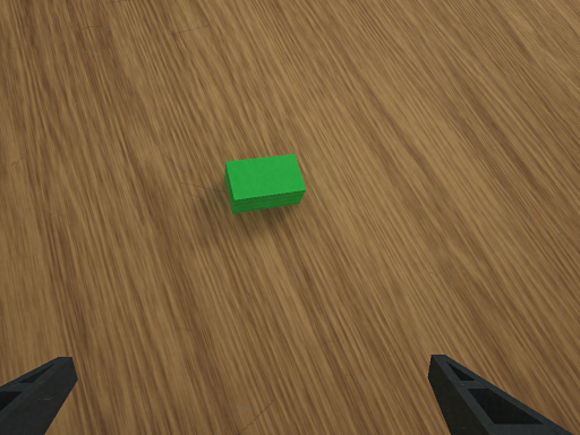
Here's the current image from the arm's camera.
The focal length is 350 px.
Projected onto the approach axis, the distance from the fingertips to the block at 263,182 comes to 0.12 m.
From the fingertips, the distance to pixel 33,126 comes to 0.21 m.
In the gripper's forward direction, the gap from the tips to pixel 523,365 measures 0.09 m.
The left/right displacement of pixel 523,365 relative to the tool tip is 0.15 m right.
